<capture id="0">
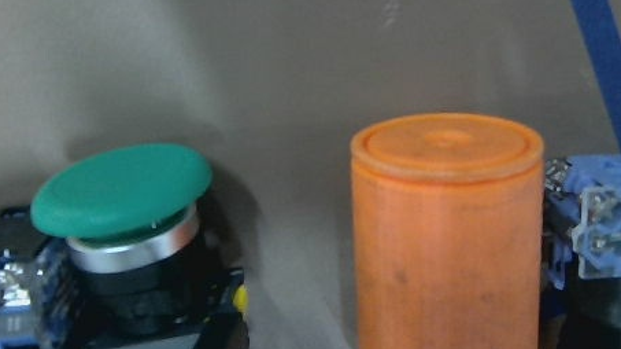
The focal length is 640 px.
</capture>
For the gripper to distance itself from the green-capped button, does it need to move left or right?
right

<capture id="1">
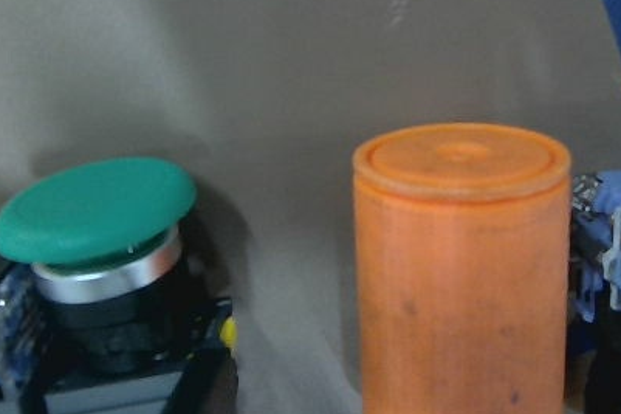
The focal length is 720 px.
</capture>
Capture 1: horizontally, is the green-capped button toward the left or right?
left

